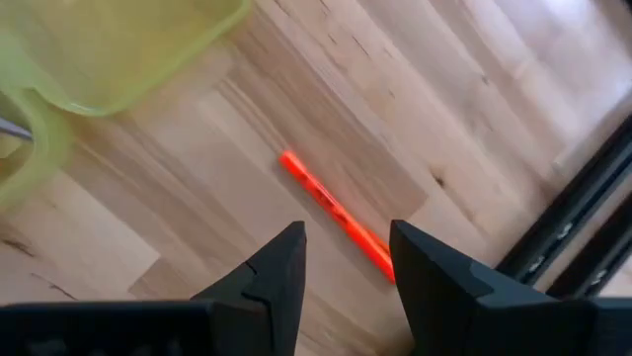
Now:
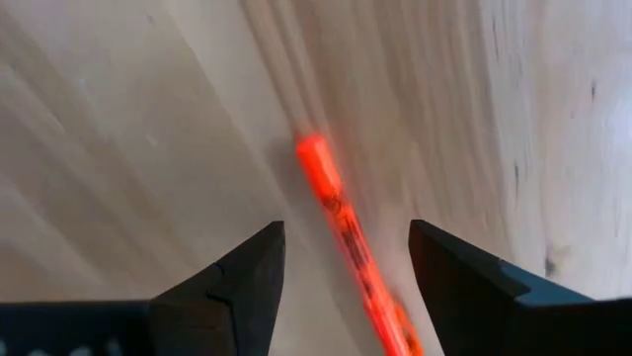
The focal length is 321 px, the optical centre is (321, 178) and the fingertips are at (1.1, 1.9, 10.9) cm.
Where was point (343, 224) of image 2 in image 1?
[313, 186]
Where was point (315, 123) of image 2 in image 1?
[284, 147]
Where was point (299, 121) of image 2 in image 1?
[277, 149]
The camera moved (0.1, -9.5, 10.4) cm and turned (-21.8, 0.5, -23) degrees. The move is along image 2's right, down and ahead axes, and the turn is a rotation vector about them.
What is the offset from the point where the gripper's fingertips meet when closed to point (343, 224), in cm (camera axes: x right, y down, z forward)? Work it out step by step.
Match in image 1: (313, 186)
Lens distortion: small
Corrected for the turn = (313, 186) rotated by (21.8, -0.5, 23) degrees = (333, 58)
Shift in y = 58 - 224 = -166 px
Pixels from centre = 58 - 178 = -120 px
Depth = (focal length · move down - pixels from centre · move ahead) / shift = (321 · (-9.5) - (-120) · 10.4) / (-166) = (-3049.5 - (-1248)) / (-166) = -1801.5 / (-166) = 10.9 cm
Right of the camera = (x - centre x) · depth / focal length = (343 - 321) · 10.9 / 321 = 0.7 cm
Down from the camera = (y - centre y) · depth / focal length = (224 - 178) · 10.9 / 321 = 1.6 cm
Offset = (right, down, depth) - fingertips = (0.7, 1.6, 10.9) - (1.1, 1.9, 10.9) = (-0.4, -0.3, 0.0) cm
Between the fingers? yes
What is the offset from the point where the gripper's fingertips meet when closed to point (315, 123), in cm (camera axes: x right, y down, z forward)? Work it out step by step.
Match in image 1: (284, 147)
Lens distortion: small
Corrected for the turn = (284, 147) rotated by (21.8, -0.5, 23) degrees = (320, 1)
Shift in y = 1 - 123 = -122 px
Pixels from centre = 1 - 178 = -177 px
Depth = (focal length · move down - pixels from centre · move ahead) / shift = (321 · (-9.5) - (-177) · 10.4) / (-122) = (-3049.5 - (-1840.8)) / (-122) = -1208.7 / (-122) = 9.9 cm
Right of the camera = (x - centre x) · depth / focal length = (315 - 321) · 9.9 / 321 = -0.2 cm
Down from the camera = (y - centre y) · depth / focal length = (123 - 178) · 9.9 / 321 = -1.7 cm
Offset = (right, down, depth) - fingertips = (-0.2, -1.7, 9.9) - (1.1, 1.9, 10.9) = (-1.3, -3.6, -1.0) cm
Between the fingers? no
